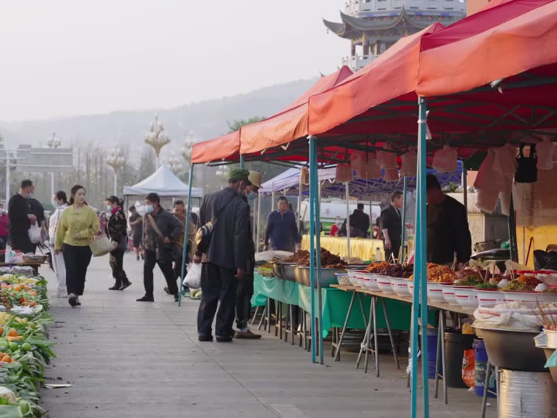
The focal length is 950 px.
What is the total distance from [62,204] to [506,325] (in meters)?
12.3

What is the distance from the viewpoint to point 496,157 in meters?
11.0

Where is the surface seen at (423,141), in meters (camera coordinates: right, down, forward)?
(0.98, -0.46, 6.42)

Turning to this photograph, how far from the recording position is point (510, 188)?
11705 millimetres

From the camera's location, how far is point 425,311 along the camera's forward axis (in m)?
6.68

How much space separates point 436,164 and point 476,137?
1.82ft

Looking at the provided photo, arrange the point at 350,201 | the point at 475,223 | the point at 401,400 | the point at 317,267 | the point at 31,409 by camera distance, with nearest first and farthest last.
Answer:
the point at 31,409, the point at 401,400, the point at 317,267, the point at 475,223, the point at 350,201

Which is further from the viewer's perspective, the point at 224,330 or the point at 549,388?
the point at 224,330

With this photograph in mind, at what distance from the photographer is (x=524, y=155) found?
11.7 metres

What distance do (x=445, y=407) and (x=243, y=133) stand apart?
19.1ft

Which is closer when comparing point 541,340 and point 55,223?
point 541,340

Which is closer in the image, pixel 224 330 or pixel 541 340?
pixel 541 340

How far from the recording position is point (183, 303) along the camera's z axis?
56.8 ft

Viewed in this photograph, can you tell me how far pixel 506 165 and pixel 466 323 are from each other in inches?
129

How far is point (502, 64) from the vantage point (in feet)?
17.2

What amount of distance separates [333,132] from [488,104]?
240cm

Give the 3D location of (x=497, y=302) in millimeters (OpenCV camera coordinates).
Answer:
(1520, 650, 6576)

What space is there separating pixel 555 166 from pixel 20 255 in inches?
370

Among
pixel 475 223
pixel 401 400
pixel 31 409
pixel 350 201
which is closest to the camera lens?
pixel 31 409

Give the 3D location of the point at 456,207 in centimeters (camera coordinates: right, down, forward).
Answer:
(187, -2, 995)

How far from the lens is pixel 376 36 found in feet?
233

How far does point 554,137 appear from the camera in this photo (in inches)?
408

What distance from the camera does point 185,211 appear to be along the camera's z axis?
758 inches
